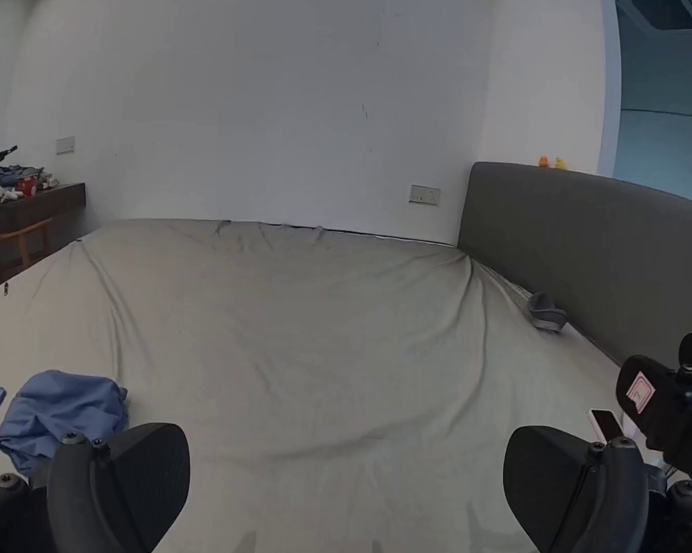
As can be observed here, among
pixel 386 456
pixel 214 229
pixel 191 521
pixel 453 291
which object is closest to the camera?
pixel 191 521

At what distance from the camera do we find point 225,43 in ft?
3.638

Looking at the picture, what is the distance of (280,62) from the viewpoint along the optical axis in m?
1.199

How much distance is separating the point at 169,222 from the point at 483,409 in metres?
1.569

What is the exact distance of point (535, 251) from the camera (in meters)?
0.983

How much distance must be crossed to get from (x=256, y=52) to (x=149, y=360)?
1.478 m

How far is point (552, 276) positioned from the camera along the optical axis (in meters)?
0.885

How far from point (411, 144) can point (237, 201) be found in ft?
3.185

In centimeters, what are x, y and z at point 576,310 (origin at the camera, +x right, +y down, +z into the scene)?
(75.9, 10.5, 76.5)

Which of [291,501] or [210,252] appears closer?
[291,501]

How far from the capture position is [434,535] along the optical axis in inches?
9.54

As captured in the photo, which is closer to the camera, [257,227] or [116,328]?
[116,328]

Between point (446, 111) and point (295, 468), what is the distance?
1.685 meters

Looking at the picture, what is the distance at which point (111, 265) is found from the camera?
0.790m

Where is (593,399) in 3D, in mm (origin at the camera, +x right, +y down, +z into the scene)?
(553, 270, 458)

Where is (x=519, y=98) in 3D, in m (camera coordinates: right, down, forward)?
(0.837, -0.872, 1.085)

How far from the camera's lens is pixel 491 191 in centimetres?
128.8

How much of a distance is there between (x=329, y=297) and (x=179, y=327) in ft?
1.312

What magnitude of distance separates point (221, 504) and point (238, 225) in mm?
1333

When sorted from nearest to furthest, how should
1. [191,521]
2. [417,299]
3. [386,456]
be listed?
[191,521] < [386,456] < [417,299]

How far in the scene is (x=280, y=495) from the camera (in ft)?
0.925

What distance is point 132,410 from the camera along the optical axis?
344mm

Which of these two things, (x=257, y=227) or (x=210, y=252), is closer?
(x=210, y=252)
